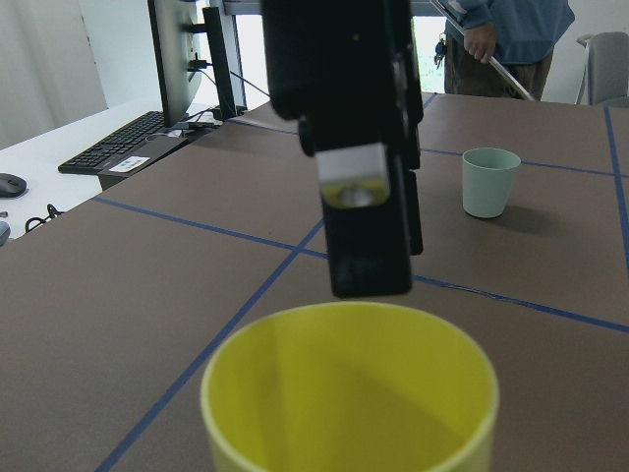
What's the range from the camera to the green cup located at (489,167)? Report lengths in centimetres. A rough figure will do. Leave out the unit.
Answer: 67
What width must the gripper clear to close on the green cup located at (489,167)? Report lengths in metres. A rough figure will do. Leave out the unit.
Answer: 0.07
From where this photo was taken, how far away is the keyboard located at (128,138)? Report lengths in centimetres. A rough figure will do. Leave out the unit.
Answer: 125
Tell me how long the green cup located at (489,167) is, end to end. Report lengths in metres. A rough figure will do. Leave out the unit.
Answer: 0.10
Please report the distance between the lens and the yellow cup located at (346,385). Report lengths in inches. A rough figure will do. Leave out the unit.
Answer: 5
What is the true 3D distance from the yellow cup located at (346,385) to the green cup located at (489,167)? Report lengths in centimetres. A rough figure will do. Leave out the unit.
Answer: 61
